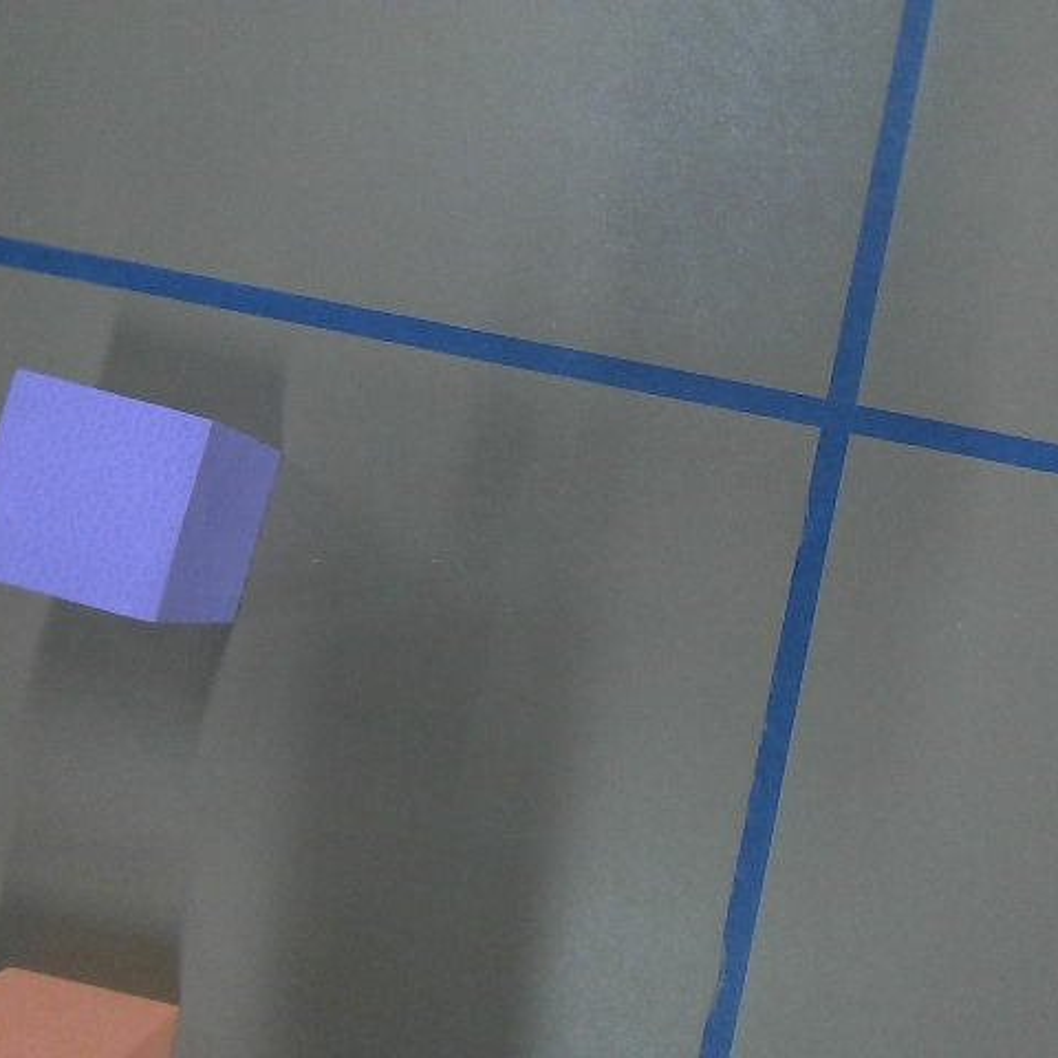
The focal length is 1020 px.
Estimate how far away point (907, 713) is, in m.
0.34
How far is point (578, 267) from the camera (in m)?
0.35
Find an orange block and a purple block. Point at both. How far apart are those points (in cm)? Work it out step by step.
Orange block: at (34, 1021), depth ≈ 30.9 cm
Purple block: at (113, 527), depth ≈ 28.9 cm
Offset across the image ≈ 15.5 cm
Depth offset = 30.9 - 28.9 = 2.0 cm
Total distance = √(offset across the image² + depth offset²) = √(15.5² + 2.0²) = 15.6 cm
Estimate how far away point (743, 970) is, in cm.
33.7
